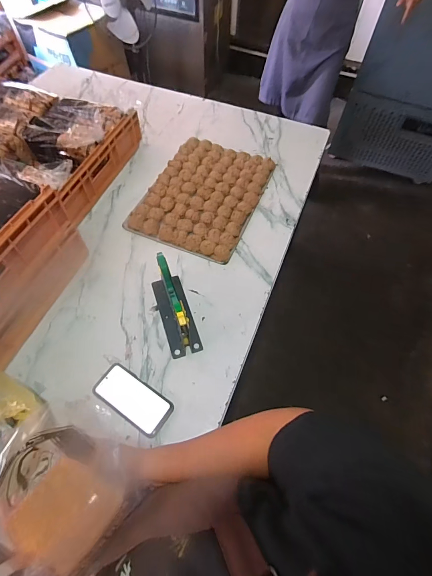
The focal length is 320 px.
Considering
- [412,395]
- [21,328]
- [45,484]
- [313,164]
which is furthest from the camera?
[412,395]

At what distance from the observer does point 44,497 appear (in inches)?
15.66

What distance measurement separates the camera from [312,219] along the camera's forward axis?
1.966 meters

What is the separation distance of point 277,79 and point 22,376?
5.386 ft

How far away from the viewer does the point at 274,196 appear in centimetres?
100.4

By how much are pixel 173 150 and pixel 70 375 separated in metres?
0.785

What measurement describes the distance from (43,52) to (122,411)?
7.472 ft

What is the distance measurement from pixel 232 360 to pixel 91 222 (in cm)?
57.4

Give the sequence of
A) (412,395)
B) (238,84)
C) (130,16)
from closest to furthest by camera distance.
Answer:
(412,395) < (130,16) < (238,84)

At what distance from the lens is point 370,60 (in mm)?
1531

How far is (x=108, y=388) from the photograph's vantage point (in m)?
0.676

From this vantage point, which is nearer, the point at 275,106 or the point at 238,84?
the point at 275,106

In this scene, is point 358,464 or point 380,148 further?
point 380,148

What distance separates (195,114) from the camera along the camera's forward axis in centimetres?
121.1

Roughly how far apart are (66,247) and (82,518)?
1.917 feet

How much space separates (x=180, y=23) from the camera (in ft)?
6.332

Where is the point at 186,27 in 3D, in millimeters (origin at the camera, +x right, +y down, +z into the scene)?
(-180, -1587, 1944)

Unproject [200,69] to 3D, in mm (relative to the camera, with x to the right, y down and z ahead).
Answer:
(-103, -1431, 2082)

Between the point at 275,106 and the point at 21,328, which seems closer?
the point at 21,328

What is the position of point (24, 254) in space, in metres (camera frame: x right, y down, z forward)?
(-0.400, -0.069, 0.665)

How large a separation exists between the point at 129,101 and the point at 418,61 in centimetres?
132.3

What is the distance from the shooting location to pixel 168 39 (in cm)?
199.0

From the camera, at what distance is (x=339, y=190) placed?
186.1 centimetres
